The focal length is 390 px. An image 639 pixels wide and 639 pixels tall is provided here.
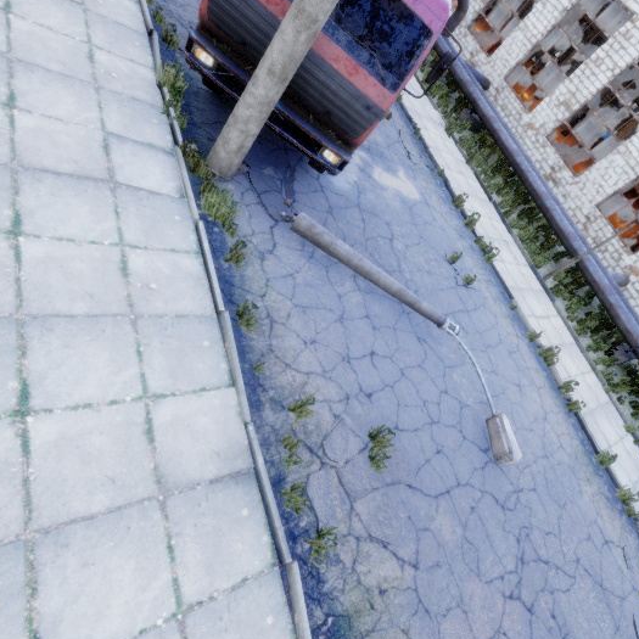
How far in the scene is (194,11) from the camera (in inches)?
353

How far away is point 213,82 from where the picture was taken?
6.26m

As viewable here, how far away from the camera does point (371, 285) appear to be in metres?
7.51

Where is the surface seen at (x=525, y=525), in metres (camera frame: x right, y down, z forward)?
(3.56, 3.56, 6.50)

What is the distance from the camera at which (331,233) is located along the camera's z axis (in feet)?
25.1

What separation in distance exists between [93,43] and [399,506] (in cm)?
857

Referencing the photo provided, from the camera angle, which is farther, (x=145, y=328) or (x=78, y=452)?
(x=145, y=328)

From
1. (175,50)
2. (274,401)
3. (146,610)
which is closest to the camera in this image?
(146,610)

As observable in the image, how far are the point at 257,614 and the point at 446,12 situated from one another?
763 centimetres

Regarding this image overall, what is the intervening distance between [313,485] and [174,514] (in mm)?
1575

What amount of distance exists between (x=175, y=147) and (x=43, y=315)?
3438 millimetres

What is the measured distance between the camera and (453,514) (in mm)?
5739

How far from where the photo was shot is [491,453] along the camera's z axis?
274 inches

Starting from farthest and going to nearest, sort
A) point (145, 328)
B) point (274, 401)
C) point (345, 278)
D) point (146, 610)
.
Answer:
point (345, 278)
point (274, 401)
point (145, 328)
point (146, 610)

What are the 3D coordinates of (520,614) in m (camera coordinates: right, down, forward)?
(2.94, 4.30, 5.48)

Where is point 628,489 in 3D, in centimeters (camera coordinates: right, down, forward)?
(727, 400, 870)

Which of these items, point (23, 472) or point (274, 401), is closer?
point (23, 472)

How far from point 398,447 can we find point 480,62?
24.4 metres

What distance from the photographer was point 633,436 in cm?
1104

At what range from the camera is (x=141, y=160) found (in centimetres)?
582

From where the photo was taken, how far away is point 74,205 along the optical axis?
4.91m

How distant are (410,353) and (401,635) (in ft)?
13.5

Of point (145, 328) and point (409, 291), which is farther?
point (409, 291)
